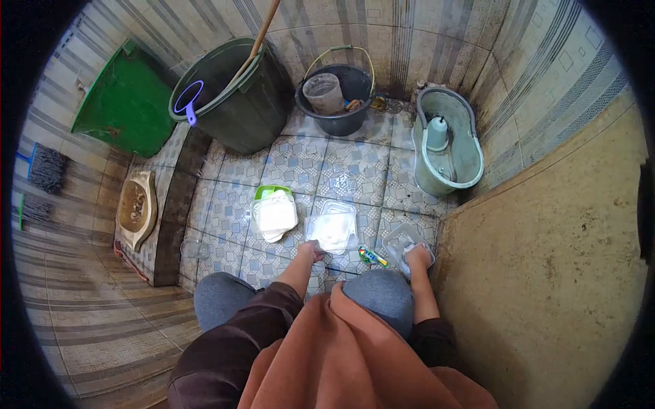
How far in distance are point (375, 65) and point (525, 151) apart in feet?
2.000

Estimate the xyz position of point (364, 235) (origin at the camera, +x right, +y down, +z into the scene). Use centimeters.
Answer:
(10.9, 8.4, 73.0)

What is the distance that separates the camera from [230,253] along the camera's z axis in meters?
0.807

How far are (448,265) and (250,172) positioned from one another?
2.725ft

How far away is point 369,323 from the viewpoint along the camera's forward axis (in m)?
0.287

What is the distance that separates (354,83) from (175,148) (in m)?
0.868

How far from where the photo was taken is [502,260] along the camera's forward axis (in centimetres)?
25.0

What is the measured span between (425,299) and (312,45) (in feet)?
2.907

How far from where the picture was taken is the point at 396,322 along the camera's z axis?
32.2 cm

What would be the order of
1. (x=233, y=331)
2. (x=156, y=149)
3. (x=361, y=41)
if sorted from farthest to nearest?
(x=156, y=149) → (x=361, y=41) → (x=233, y=331)

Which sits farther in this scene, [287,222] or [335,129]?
[335,129]

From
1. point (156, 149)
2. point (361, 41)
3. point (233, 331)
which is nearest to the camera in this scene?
point (233, 331)

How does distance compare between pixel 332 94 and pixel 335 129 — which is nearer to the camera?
pixel 332 94

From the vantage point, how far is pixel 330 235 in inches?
27.96

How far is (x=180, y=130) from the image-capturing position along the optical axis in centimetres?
77.2

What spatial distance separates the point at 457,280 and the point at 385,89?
30.76 inches

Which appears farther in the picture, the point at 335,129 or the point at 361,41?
the point at 335,129

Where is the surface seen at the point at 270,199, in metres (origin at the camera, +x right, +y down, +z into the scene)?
(-0.227, -0.041, 0.734)

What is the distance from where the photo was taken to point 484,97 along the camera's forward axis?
1.637 feet

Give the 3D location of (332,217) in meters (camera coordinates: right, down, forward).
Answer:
(-0.001, 0.020, 0.701)

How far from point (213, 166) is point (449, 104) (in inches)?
42.97

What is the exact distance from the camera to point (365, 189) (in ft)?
2.510

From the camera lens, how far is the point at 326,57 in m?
0.656
